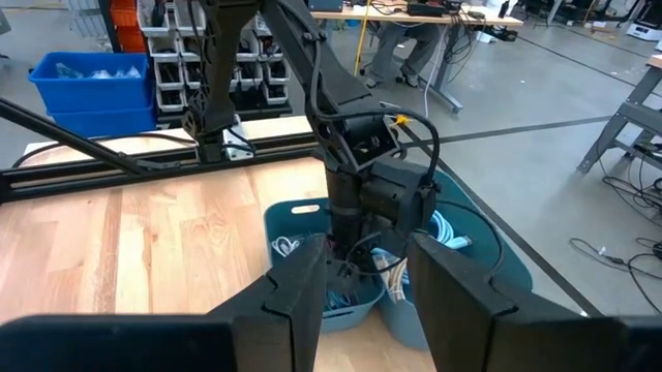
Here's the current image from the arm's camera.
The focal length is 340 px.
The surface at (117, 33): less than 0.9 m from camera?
No
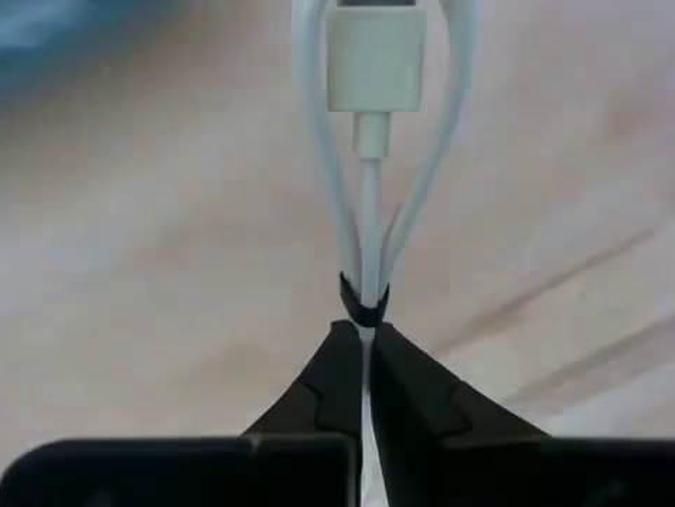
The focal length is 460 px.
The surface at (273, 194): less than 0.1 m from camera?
No
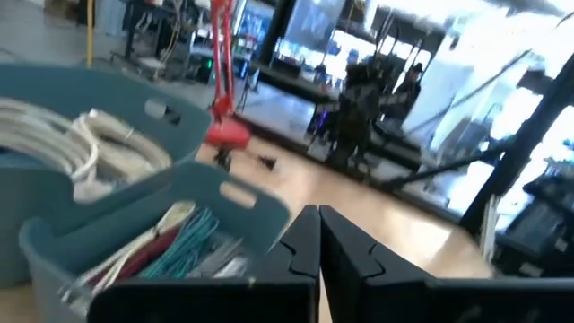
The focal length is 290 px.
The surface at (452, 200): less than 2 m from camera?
Yes
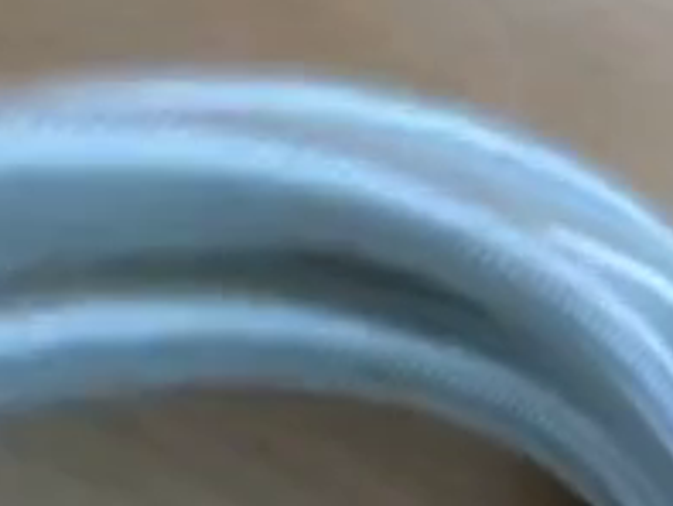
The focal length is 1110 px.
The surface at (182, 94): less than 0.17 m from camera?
Yes
